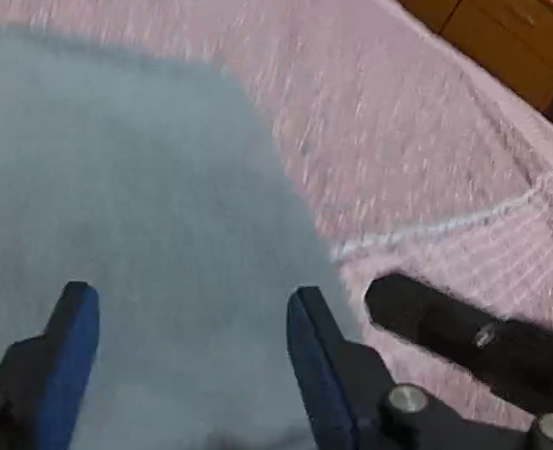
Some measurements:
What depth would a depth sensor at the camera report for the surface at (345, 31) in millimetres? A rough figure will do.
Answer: 647
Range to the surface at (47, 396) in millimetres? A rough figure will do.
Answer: 80
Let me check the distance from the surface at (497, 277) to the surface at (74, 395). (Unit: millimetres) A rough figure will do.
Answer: 361
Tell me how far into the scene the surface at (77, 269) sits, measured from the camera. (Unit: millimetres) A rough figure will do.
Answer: 165
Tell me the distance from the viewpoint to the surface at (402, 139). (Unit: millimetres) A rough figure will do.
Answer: 471
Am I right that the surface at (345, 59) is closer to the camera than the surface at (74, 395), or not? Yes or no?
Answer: no
